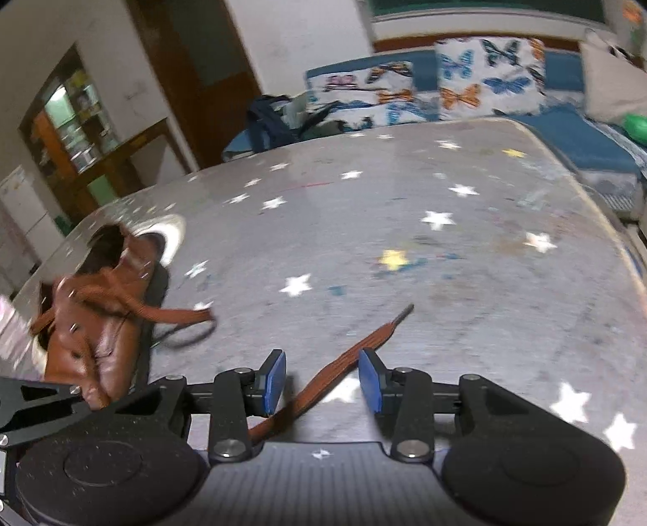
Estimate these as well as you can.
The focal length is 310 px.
Prompt: i need the depth for the table at 468,285
a. 11.8 centimeters
b. 18.4 centimeters
Response: b.

Prompt: how far away is the table at 468,285 from the whole shoe at 99,323
a. 26.2 centimeters
b. 14.6 centimeters
Response: a.

Prompt: I'd like the distance from the camera to the whole shoe at 99,323.
a. 11.1 centimeters
b. 18.5 centimeters
Response: b.

Prompt: The surface at 232,240 closer than 70 centimeters to the lens?
a. No
b. Yes
Response: b.

Prompt: From the camera, how far is the surface at 66,195?
a. 142.0 centimeters
b. 328.9 centimeters
c. 216.1 centimeters
d. 93.3 centimeters
Response: b.

Prompt: Measure how far the surface at 513,138 and the surface at 66,195 are from each other.
a. 236.1 centimeters
b. 2260.7 centimeters
c. 501.4 centimeters
d. 1064.6 centimeters
Response: c.

Prompt: i need the depth for the surface at 560,158
a. 106.8 centimeters
b. 53.8 centimeters
c. 13.7 centimeters
d. 27.1 centimeters
Response: d.

Prompt: In three-dimensional space, how far apart are the surface at 560,158 and the surface at 320,84?
a. 44.6 centimeters
b. 84.3 centimeters
c. 159.4 centimeters
d. 301.3 centimeters
Response: c.

